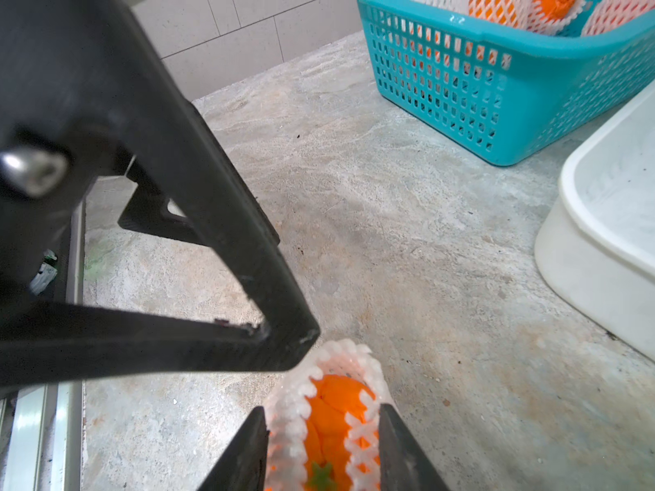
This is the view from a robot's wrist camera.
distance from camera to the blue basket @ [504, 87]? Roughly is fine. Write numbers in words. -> twenty centimetres
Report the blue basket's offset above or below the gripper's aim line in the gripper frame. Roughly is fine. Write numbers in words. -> ten centimetres up
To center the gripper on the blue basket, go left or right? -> right
